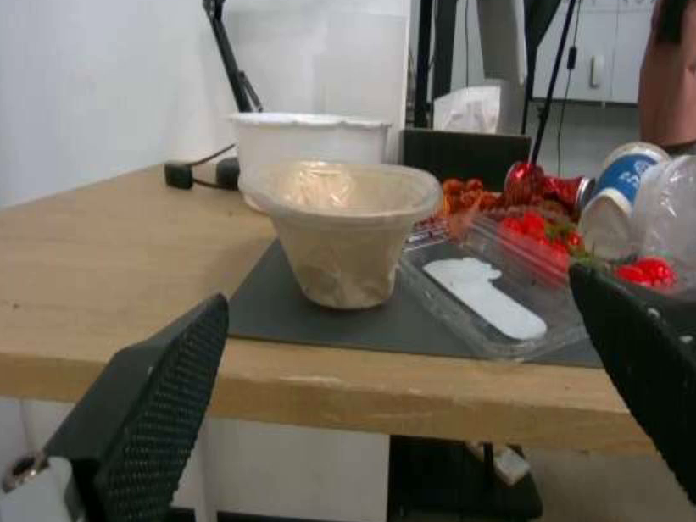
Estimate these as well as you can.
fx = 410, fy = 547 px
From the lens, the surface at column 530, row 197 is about 49.2 cm away.
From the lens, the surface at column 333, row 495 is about 102.8 cm away.
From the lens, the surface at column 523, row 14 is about 118.9 cm away.
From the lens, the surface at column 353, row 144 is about 48.5 cm away.
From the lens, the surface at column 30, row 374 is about 23.5 cm away.
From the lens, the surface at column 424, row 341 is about 26.3 cm away.
